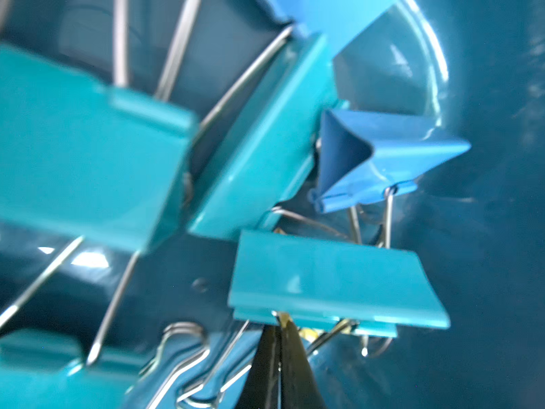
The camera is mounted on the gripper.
<question>Depth to the point at (467, 262), please. Use a full sentence.</question>
<answer>From where the picture was taken, the point at (467, 262) is about 0.073 meters away.</answer>
<question>How far is the point at (467, 262) to the point at (125, 303)? Use a full sentence.</question>
<answer>The segment joining the point at (467, 262) and the point at (125, 303) has a length of 0.112 meters.</answer>
<question>Tell me the distance between the camera and the point at (125, 303). Use a full sentence.</question>
<answer>The camera sees the point at (125, 303) at a depth of 0.075 meters.</answer>
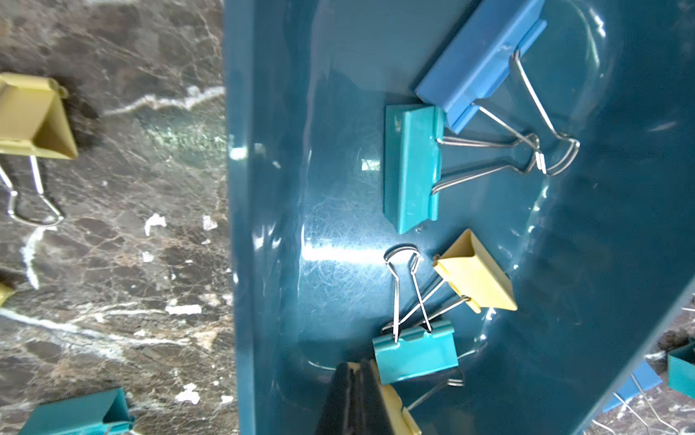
<question>Depth to the point at (325, 79), please. Use a full sentence.</question>
<answer>From where the picture was taken, the point at (325, 79) is about 0.114 meters away.</answer>
<question>How far is the point at (121, 207) to the point at (172, 172)? Use a full sentence.</question>
<answer>The segment joining the point at (121, 207) and the point at (172, 172) has a length of 0.029 meters.</answer>
<question>Tell me the distance between the camera and the point at (172, 172). Use a full sentence.</question>
<answer>The camera sees the point at (172, 172) at a depth of 0.126 meters.</answer>
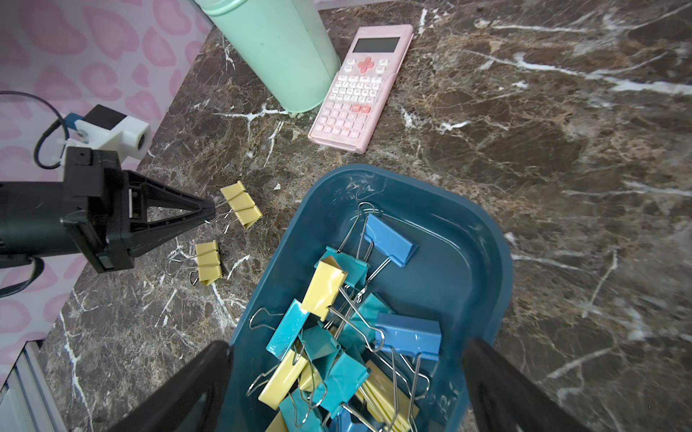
<question>Depth to the point at (227, 22), please. Use a full sentence.</question>
<answer>From where the picture was taken, the point at (227, 22) is about 0.240 meters away.</answer>
<question>How far is the point at (577, 190) to the point at (289, 23)? Use a full sentence.</question>
<answer>The segment joining the point at (577, 190) and the point at (289, 23) has a length of 0.303 meters.</answer>
<question>Tell me the distance between the camera and the point at (577, 190). Use a full sentence.</question>
<answer>The camera sees the point at (577, 190) at a depth of 0.197 meters.</answer>
